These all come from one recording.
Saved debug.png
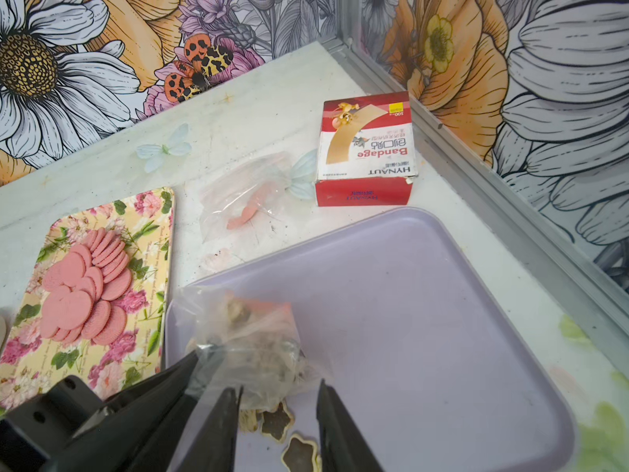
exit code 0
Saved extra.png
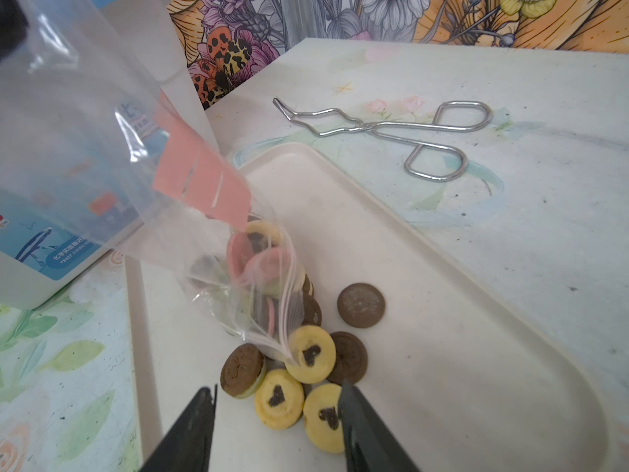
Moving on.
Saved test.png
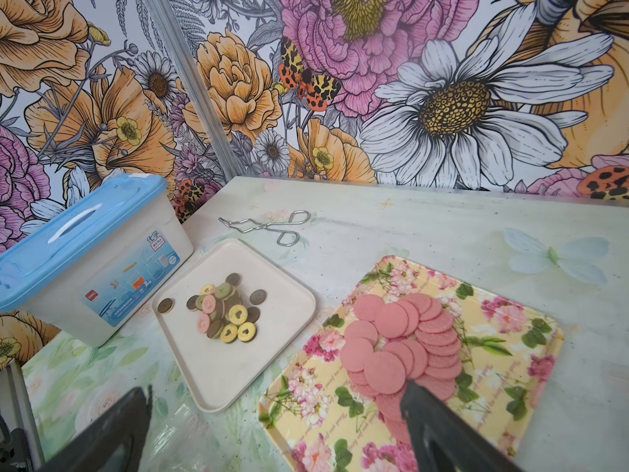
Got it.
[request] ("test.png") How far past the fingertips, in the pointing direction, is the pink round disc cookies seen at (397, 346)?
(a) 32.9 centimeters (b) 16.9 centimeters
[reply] b
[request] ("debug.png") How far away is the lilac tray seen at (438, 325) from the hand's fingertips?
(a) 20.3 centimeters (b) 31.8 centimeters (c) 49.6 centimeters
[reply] a
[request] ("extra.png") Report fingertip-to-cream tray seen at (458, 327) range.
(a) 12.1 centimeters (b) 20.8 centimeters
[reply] a
